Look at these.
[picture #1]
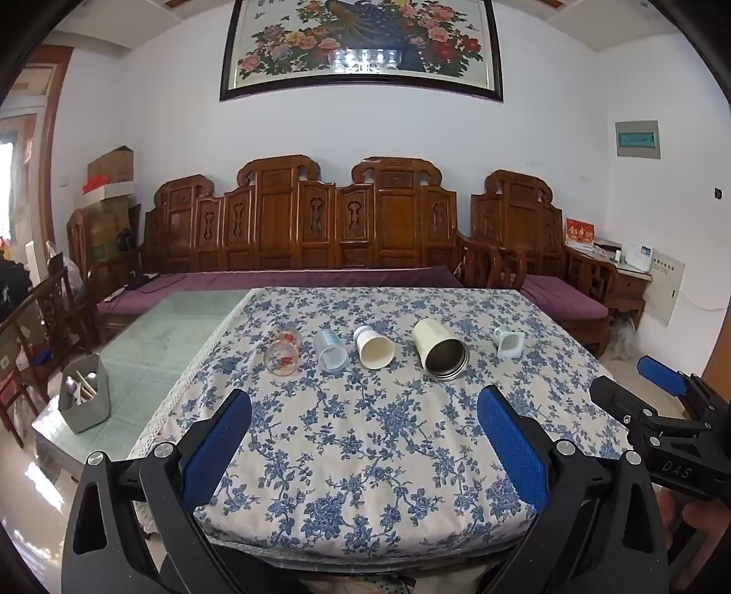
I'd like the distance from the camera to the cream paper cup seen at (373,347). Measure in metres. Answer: 0.54 m.
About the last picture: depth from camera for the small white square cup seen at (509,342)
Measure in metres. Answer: 0.57 m.
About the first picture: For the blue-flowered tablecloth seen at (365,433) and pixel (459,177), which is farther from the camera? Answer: Pixel (459,177).
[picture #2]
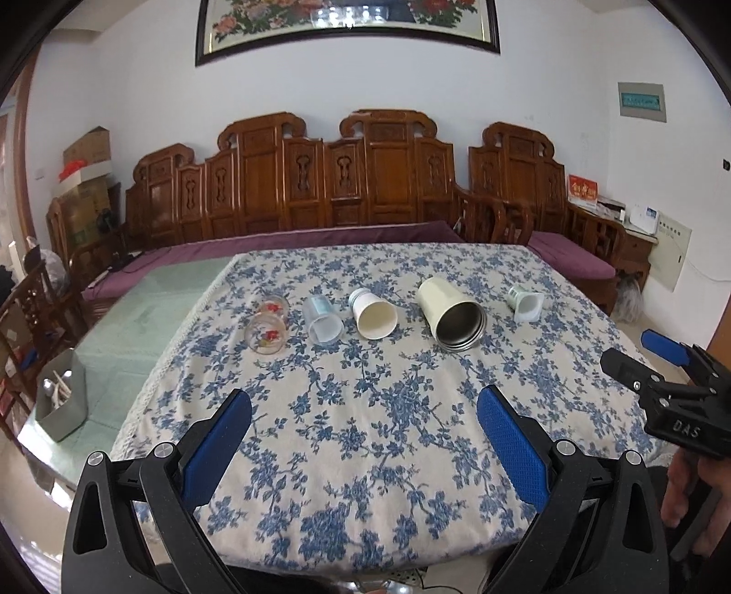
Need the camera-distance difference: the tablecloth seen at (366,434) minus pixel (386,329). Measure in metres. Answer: -0.16 m.
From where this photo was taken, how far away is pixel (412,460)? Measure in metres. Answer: 0.29 m.
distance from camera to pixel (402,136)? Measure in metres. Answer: 1.29 m.
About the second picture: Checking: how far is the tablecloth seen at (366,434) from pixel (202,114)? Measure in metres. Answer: 1.85 m.
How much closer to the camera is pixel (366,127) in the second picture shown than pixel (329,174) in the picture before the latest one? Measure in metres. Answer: 0.25 m.
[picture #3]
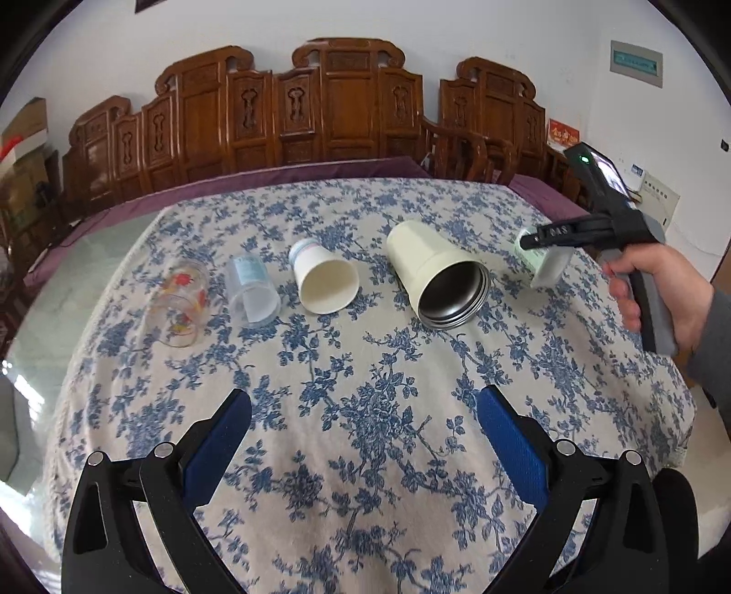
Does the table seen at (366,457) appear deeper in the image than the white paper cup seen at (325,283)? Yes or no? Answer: No.
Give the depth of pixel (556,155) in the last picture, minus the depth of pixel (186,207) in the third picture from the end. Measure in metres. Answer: -0.36 m.
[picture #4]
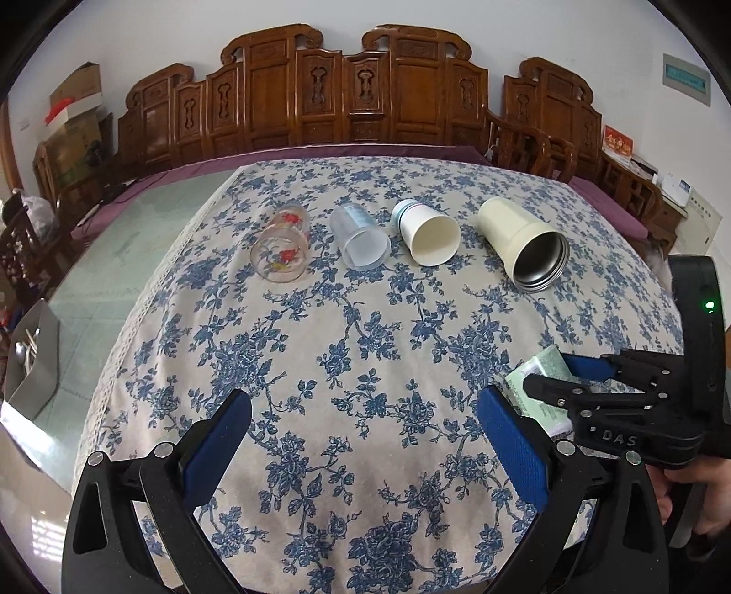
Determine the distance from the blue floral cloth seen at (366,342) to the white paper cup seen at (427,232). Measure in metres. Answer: 0.15 m.
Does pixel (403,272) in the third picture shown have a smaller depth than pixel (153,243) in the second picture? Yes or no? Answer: Yes.
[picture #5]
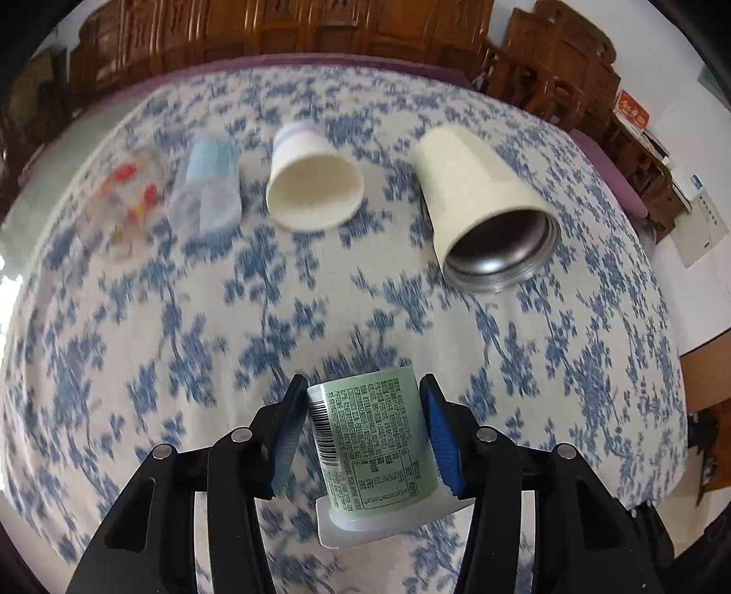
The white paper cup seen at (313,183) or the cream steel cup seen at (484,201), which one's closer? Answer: The cream steel cup.
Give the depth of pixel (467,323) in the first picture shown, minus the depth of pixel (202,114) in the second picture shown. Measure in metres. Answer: -0.43 m.
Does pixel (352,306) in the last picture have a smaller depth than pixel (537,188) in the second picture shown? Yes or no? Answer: Yes.
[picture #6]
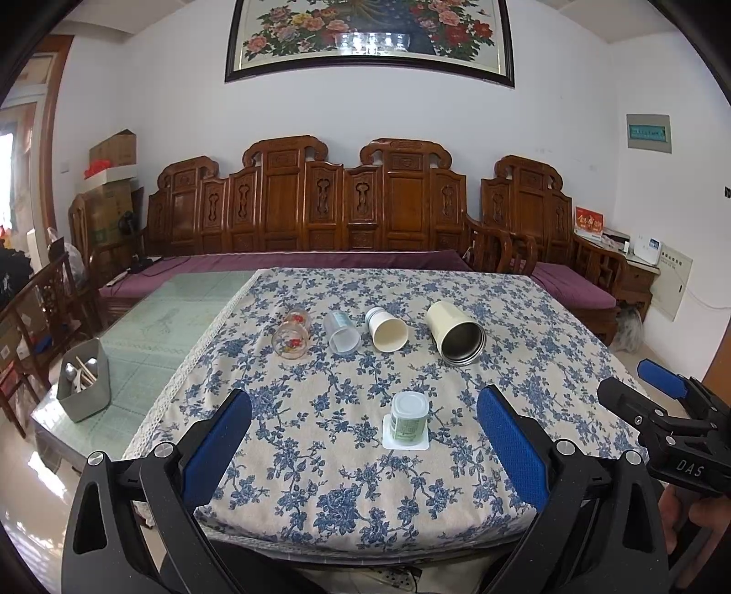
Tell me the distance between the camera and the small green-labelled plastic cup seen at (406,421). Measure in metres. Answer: 0.32 m.
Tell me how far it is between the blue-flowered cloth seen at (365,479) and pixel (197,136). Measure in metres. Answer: 2.04 m.
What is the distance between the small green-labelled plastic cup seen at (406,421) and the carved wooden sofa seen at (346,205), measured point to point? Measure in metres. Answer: 1.38 m.
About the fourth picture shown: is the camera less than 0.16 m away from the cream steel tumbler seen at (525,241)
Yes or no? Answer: No.
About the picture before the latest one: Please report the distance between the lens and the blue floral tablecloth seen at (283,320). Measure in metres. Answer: 0.18 m.
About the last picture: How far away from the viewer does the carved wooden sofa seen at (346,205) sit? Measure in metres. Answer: 1.49 m.
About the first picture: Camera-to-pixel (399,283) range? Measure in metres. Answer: 1.34 m.
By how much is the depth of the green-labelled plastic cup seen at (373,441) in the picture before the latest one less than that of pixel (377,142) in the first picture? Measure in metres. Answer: 1.36 m.
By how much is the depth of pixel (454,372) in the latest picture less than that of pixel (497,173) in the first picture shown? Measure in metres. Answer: 0.97 m.
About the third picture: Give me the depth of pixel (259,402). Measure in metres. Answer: 0.24 m.
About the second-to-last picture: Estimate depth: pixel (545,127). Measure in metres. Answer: 0.44 m.
